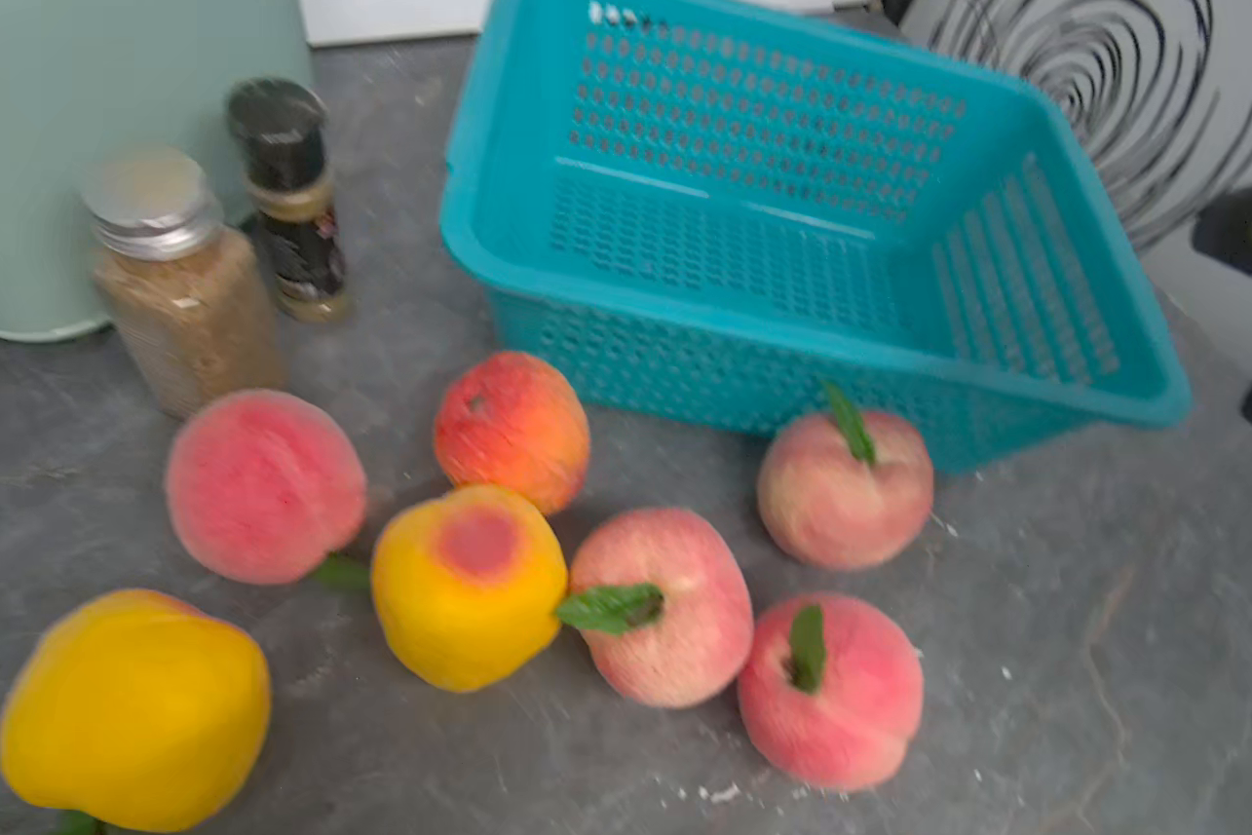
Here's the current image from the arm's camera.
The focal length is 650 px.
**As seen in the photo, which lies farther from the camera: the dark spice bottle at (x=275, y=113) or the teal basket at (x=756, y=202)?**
The teal basket.

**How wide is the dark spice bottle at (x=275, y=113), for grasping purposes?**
Roughly 3.4cm.

